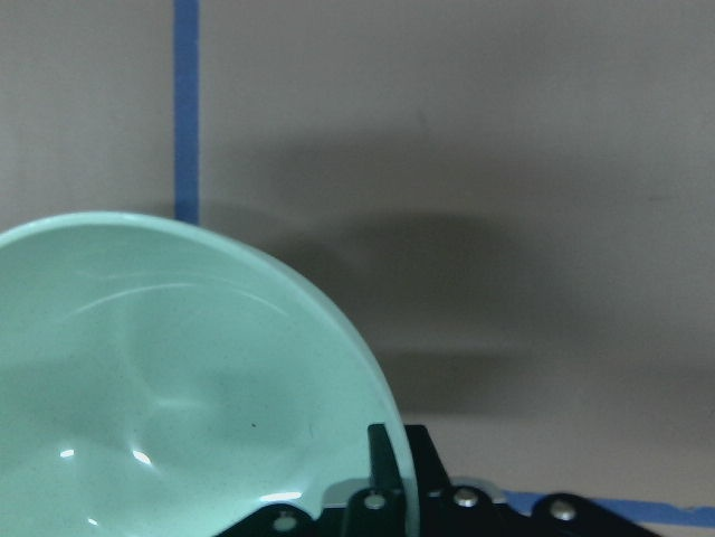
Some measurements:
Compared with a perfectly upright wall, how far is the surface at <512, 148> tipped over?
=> approximately 90°
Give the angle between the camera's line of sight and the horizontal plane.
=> approximately 80°
